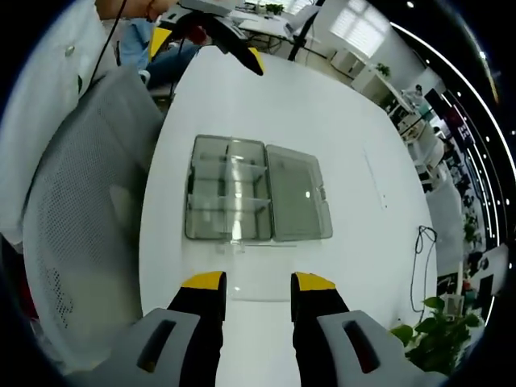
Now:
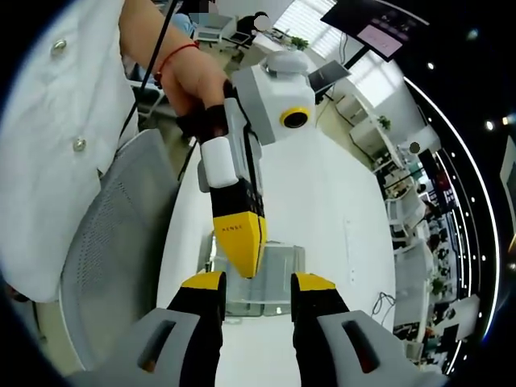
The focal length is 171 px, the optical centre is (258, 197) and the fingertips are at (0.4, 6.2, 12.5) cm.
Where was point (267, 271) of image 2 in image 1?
[272, 183]
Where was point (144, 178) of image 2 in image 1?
[122, 107]
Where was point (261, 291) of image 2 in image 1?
[269, 208]
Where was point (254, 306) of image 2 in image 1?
[262, 227]
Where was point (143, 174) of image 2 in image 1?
[122, 105]
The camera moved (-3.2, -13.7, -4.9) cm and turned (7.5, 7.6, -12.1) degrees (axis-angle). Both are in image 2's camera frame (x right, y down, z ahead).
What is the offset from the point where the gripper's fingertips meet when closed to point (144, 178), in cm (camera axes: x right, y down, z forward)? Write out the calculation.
In image 1: (122, 107)
Lens distortion: too large to triangulate
Depth ≈ 22.6 cm
Right of the camera ≈ -18.0 cm
Down from the camera ≈ -3.0 cm
Offset = (right, down, depth) - fingertips = (-18.0, -3.0, 22.6) - (0.4, 6.2, 12.5) = (-18.4, -9.2, 10.1) cm
Would closing now pinch that exact spot? no
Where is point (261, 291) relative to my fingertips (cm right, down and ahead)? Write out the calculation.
In image 1: (269, 208)
Lens distortion: too large to triangulate
Depth ≈ 29.9 cm
Right of the camera ≈ 0.6 cm
Down from the camera ≈ 18.4 cm
Offset = (right, down, depth) - fingertips = (0.6, 18.4, 29.9) - (0.4, 6.2, 12.5) = (0.2, 12.2, 17.4) cm
Would closing now pinch that exact spot? no
